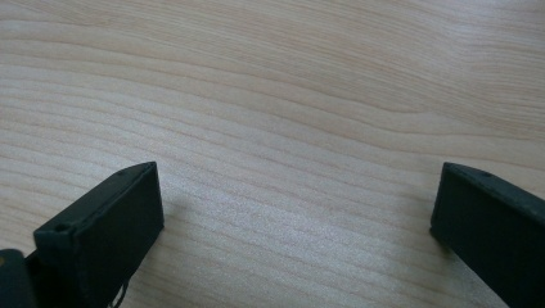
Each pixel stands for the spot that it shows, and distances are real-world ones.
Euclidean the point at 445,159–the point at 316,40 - 78 millimeters.
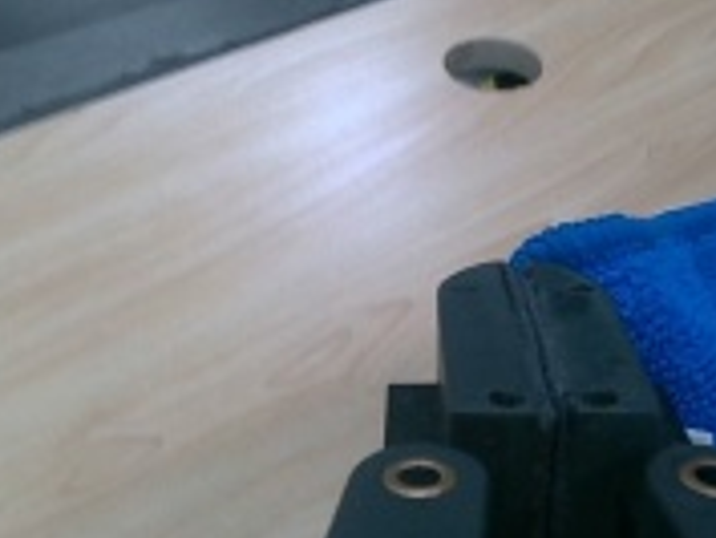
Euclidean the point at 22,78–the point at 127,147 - 1218 millimeters.
